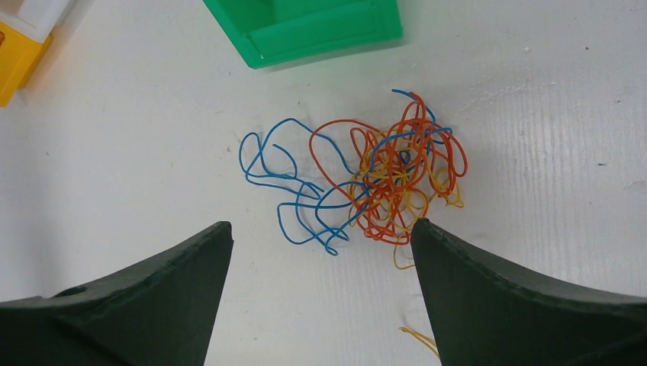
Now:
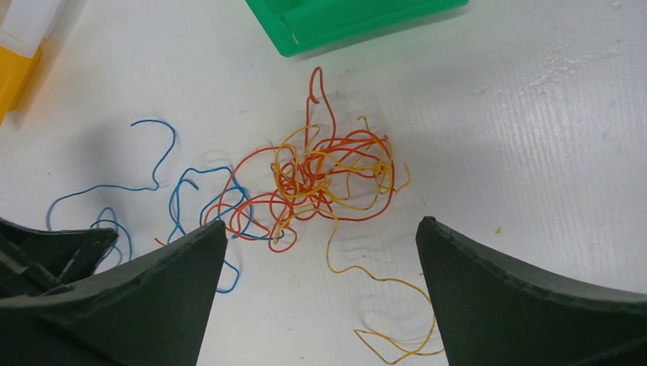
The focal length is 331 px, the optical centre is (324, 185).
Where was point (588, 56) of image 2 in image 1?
[504, 90]
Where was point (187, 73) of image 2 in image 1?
[174, 74]
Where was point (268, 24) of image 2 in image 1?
[236, 41]
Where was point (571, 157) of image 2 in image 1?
[487, 177]
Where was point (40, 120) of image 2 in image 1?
[45, 104]
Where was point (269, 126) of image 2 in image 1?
[240, 128]
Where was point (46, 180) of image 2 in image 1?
[46, 159]
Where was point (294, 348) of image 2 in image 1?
[248, 329]
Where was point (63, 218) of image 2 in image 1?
[58, 195]
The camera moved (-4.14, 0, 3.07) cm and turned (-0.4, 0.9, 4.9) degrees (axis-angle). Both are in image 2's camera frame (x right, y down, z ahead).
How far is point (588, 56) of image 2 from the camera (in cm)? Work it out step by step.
Same point in image 1: (504, 90)
Lens distortion: small
With the camera's turn undone = (504, 90) rotated by (0.4, -0.9, -4.9) degrees = (489, 74)
Disparity in x = 489 − 588 = -99 px
Pixels from centre = 489 − 324 = 165 px
Depth = (focal length × move right − pixels from centre × move ahead) / disparity = (331 × (-4.14) − 165 × 3.07) / (-99) = (-1370.34 − 506.55) / (-99) = -1876.89 / (-99) = 19.0 cm
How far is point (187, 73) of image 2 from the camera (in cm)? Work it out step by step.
Same point in image 1: (174, 74)
Lens distortion: small
With the camera's turn undone = (174, 74) rotated by (0.4, -0.9, -4.9) degrees = (158, 84)
Disparity in x = 158 − 187 = -29 px
Pixels from centre = 158 − 324 = -166 px
Depth = (focal length × move right − pixels from centre × move ahead) / disparity = (331 × (-4.14) − (-166) × 3.07) / (-29) = (-1370.34 − (-509.62)) / (-29) = -860.72 / (-29) = 29.7 cm
